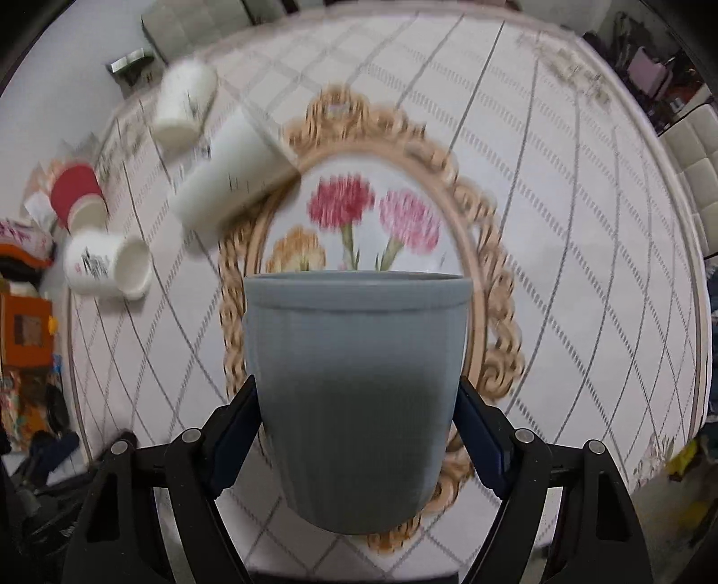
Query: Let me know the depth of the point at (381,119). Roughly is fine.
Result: That's 7 in.
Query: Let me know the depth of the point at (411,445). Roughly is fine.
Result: That's 3 in.
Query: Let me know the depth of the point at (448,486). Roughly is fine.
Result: That's 6 in.
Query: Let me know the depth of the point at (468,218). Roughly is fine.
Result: That's 7 in.
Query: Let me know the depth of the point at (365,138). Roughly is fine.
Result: That's 7 in.
